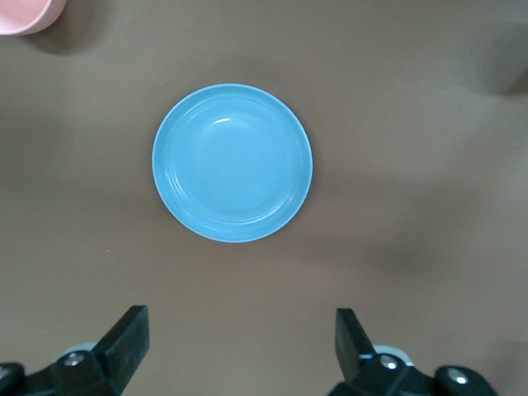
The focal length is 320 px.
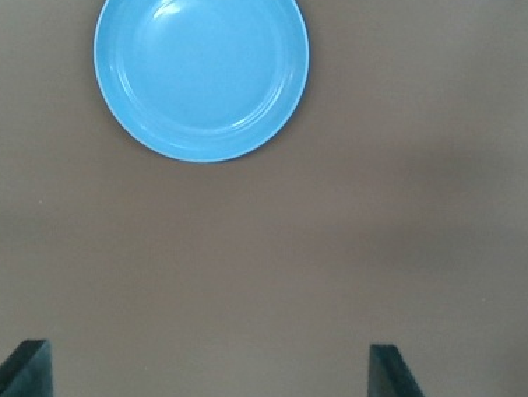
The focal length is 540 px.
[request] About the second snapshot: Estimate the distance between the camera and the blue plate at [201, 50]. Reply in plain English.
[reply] Looks like 50.9 centimeters.
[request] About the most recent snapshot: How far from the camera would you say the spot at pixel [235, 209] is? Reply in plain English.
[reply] The depth is 56.2 centimeters.
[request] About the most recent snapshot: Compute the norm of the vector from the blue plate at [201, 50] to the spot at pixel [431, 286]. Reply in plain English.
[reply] I'd say 34.5 centimeters.
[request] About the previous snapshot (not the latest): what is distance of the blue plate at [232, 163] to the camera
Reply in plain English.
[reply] Somewhere near 41.5 centimeters.
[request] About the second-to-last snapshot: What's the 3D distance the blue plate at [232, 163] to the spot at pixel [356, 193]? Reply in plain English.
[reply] Around 16.8 centimeters, point to point.
